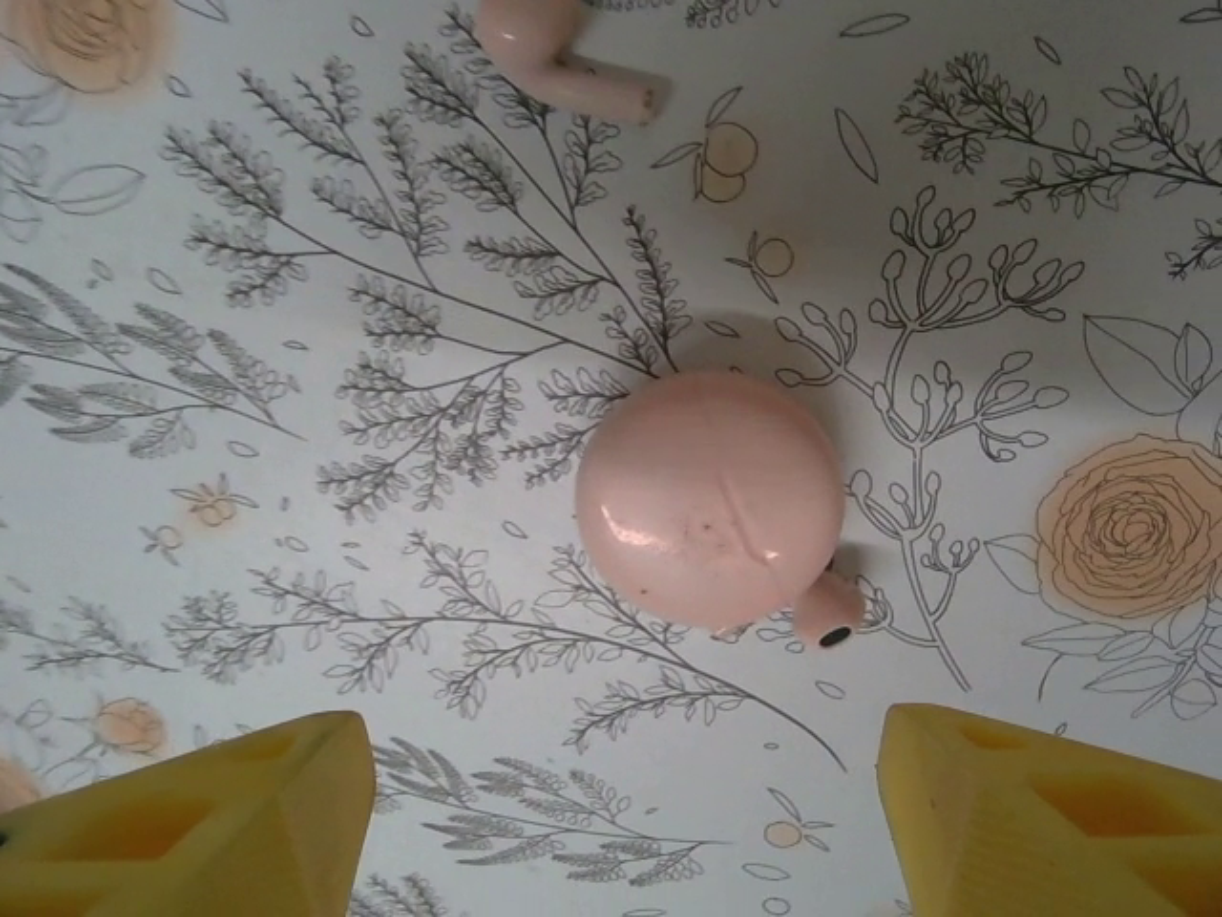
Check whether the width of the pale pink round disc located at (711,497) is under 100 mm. yes
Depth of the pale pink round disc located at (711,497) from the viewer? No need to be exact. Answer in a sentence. The camera depth at the pale pink round disc located at (711,497) is 130 mm.
